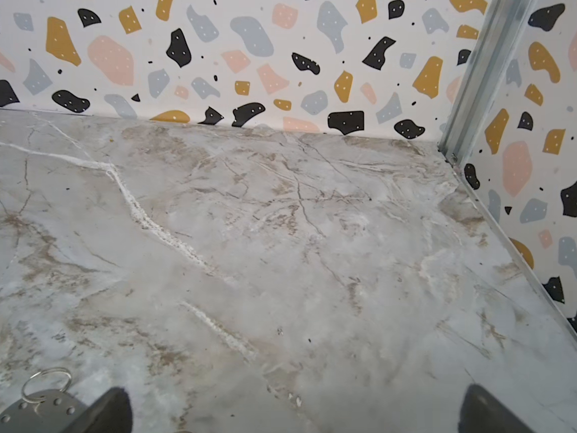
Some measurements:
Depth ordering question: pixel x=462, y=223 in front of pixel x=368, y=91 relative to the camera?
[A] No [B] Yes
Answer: B
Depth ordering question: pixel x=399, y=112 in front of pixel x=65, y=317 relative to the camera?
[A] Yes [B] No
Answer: B
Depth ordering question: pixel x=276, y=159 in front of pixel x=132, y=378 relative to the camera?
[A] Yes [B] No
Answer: B
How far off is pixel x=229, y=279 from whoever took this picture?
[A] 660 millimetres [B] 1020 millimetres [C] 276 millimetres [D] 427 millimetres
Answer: C
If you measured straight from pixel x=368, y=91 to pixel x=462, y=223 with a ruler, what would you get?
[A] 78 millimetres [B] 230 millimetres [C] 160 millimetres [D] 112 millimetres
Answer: B
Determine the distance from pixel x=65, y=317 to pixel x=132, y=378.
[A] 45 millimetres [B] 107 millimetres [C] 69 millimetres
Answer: C
